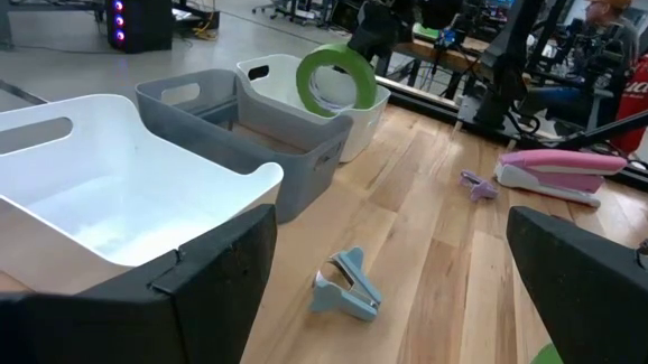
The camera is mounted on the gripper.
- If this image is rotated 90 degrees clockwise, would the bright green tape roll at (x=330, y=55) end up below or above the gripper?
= above
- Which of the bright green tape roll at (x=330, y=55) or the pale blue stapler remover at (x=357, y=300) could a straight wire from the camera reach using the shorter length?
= the pale blue stapler remover
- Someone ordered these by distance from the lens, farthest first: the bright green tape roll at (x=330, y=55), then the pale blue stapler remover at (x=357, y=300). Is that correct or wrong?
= correct
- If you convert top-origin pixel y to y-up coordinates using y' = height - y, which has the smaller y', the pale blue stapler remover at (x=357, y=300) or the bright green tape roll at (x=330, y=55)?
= the pale blue stapler remover
